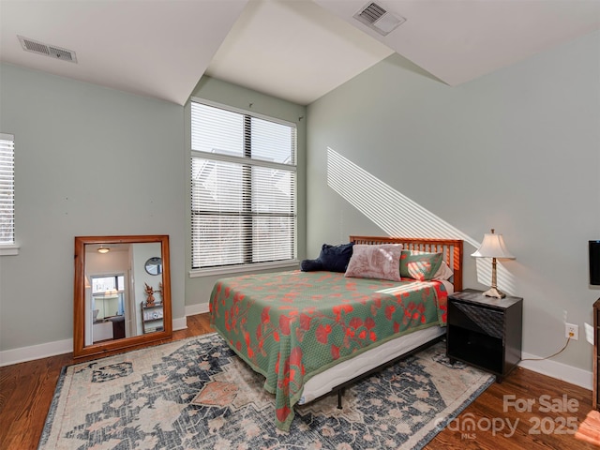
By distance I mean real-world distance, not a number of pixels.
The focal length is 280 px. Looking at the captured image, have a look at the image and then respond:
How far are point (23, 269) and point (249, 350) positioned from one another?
2242 mm

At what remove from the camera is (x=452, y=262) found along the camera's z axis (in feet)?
9.49

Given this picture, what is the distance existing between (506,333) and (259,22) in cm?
351

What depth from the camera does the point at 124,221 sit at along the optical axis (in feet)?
9.93

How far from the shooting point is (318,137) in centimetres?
463

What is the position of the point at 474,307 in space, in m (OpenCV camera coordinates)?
(1.42, 0.67, 2.32)

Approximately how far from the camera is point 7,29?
2055mm

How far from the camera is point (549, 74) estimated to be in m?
2.30

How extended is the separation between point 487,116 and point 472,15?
1013 millimetres

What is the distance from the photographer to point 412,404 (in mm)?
1881

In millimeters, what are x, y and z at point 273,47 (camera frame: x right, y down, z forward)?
(-303, -2016, 3230)

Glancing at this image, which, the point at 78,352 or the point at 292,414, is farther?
the point at 78,352

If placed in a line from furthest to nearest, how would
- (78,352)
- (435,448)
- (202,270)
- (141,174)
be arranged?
1. (202,270)
2. (141,174)
3. (78,352)
4. (435,448)

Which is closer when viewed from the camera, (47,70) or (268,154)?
(47,70)

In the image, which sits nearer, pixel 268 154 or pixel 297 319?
pixel 297 319

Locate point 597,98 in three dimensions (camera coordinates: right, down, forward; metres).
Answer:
(2.17, -0.92, 2.08)

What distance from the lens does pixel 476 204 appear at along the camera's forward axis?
2.75m

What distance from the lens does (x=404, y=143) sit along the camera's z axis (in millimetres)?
3375

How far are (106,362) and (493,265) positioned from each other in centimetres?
350

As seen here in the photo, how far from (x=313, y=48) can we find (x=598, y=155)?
2.79 meters

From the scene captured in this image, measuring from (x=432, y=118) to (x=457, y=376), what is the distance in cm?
252

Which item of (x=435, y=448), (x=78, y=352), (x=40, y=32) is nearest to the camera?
(x=435, y=448)

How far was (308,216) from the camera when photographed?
483 cm
